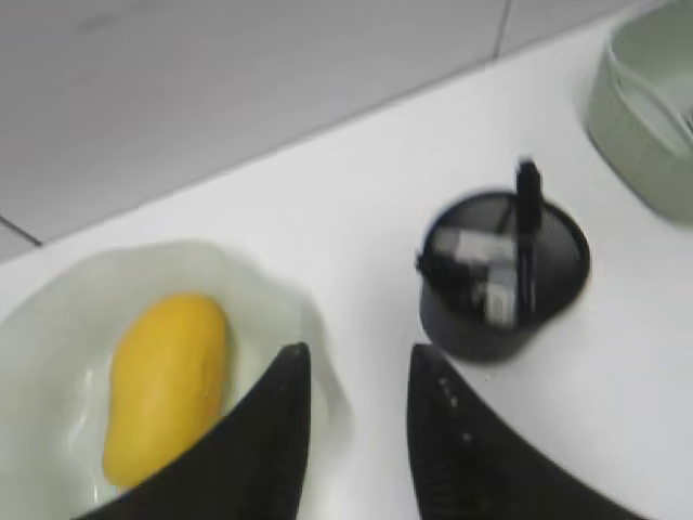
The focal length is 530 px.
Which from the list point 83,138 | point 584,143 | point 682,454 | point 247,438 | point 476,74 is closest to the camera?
point 247,438

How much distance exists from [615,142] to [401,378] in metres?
0.22

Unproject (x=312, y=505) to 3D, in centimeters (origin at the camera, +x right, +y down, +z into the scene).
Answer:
(-2.1, 15.9, 32.3)

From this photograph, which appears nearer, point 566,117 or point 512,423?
point 512,423

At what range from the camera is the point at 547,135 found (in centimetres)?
41.4

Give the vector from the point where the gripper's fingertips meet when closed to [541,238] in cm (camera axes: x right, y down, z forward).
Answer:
(9.9, -3.6, 15.7)

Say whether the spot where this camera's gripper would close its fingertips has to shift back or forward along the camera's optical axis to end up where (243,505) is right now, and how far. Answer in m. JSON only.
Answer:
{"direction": "back", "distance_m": 0.057}

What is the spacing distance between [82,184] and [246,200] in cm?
11.5

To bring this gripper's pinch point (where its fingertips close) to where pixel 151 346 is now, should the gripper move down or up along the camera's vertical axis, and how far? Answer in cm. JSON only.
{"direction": "down", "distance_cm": 2.7}

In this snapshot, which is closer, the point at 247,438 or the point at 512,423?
the point at 247,438

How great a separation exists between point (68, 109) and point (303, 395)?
294mm

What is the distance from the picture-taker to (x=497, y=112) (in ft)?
1.41

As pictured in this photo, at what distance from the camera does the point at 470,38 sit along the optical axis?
426 mm

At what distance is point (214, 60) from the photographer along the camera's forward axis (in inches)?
13.37

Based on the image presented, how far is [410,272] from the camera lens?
0.38 metres

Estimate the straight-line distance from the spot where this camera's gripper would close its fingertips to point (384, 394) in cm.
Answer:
23.4

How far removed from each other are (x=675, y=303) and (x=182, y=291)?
320mm

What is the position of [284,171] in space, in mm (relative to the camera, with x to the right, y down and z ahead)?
(-50, -55, 424)

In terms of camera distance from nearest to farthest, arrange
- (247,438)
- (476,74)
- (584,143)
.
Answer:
(247,438) < (584,143) < (476,74)

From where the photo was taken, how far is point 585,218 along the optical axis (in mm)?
381

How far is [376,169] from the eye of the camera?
416 mm

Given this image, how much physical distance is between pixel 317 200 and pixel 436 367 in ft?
1.03

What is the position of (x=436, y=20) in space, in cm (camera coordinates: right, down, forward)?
(6.7, -16.3, 39.5)

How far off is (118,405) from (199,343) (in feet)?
0.19

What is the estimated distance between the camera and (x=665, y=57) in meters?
0.42

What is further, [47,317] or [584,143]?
[584,143]

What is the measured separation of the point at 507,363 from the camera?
1.133 ft
